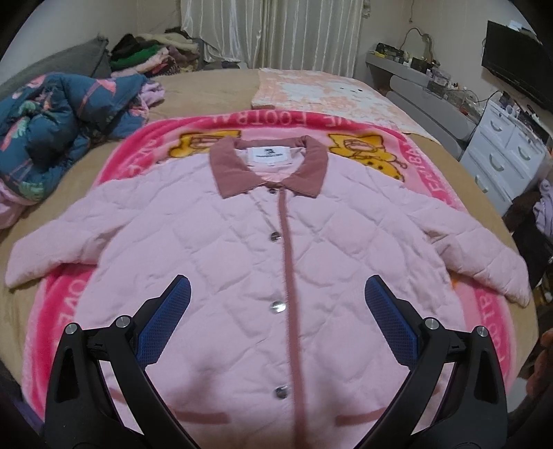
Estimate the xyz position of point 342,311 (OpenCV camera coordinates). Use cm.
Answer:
(7.8, 10.7, 22.3)

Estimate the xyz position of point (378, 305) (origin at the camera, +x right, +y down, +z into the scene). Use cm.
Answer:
(5.1, 4.3, 9.1)

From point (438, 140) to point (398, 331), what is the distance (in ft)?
5.824

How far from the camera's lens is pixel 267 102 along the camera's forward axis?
71.0cm

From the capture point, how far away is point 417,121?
140.6cm

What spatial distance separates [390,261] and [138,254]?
1.173 feet

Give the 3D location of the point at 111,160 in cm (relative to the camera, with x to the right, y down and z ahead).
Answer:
(-44.1, -15.7, 42.7)

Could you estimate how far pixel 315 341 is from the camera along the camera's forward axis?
19.9 centimetres

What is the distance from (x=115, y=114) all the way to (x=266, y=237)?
2.323ft

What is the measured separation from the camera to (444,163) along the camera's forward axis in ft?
1.788

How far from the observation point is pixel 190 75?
1.159 metres

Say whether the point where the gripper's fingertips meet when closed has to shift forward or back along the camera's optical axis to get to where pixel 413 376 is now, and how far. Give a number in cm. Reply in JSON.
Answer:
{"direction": "back", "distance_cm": 9.0}

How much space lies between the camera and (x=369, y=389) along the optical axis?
0.508 ft

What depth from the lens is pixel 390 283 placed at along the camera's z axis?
0.247 m

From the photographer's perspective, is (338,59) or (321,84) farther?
(338,59)

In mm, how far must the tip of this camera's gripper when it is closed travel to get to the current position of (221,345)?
128

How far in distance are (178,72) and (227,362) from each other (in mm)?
2189

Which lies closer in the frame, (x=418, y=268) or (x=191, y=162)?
(x=418, y=268)

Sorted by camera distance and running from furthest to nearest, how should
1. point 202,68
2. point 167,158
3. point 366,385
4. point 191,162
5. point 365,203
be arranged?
point 202,68 > point 167,158 > point 191,162 > point 365,203 > point 366,385

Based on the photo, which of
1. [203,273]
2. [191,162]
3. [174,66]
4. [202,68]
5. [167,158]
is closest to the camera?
[203,273]

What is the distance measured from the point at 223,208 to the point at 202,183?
2.95 inches

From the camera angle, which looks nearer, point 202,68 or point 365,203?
point 365,203

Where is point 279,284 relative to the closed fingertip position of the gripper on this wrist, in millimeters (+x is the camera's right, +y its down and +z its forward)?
(4, 43, 117)

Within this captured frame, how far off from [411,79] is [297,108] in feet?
5.621

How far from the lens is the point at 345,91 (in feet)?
3.221

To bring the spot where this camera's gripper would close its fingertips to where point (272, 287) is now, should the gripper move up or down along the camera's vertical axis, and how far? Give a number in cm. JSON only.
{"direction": "down", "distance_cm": 4.6}

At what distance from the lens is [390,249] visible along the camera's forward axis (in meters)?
0.278
